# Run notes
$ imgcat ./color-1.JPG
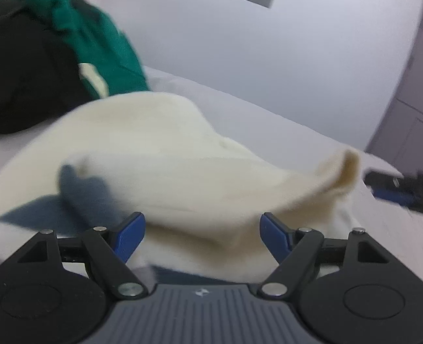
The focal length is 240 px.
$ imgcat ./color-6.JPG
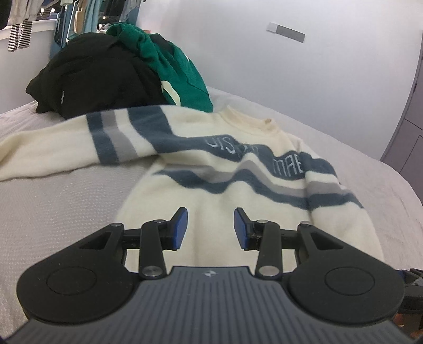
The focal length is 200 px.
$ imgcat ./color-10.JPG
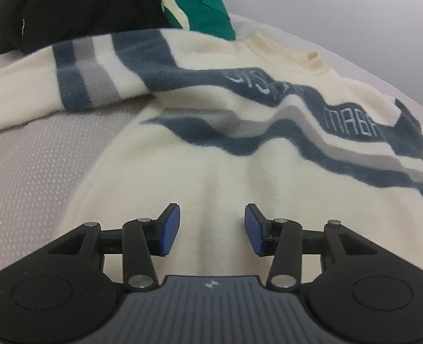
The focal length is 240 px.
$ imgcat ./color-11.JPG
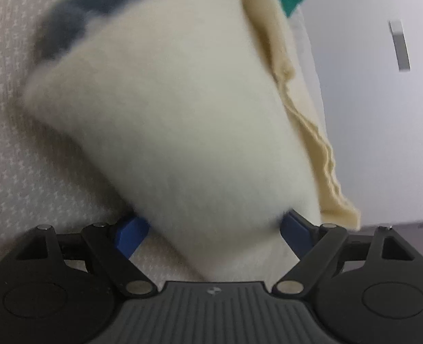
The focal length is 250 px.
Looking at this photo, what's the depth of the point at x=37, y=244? ~8cm
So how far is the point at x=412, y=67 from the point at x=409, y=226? ~122cm
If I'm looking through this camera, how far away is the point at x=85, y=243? ~8cm
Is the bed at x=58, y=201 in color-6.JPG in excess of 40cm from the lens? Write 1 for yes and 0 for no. 0
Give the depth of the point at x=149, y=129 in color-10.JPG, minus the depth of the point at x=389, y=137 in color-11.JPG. -115cm
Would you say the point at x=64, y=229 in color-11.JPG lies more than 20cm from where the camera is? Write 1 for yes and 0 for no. 0
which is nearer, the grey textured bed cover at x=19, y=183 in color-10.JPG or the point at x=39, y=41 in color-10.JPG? the grey textured bed cover at x=19, y=183 in color-10.JPG
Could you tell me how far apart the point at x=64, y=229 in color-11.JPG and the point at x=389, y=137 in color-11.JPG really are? ~181cm
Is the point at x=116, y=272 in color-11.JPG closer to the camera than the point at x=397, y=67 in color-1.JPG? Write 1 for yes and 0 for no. 1
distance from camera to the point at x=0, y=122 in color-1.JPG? ~25cm
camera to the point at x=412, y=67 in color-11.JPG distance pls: ~110cm
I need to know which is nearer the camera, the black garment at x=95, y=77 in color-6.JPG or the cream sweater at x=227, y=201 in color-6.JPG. the cream sweater
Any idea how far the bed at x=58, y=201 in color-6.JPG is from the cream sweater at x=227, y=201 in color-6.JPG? ~26cm
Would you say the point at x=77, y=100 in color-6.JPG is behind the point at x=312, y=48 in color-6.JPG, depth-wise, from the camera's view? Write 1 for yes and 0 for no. 0
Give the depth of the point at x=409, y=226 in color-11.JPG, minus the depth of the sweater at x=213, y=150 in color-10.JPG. 129cm
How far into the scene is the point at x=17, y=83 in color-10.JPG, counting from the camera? ~24cm
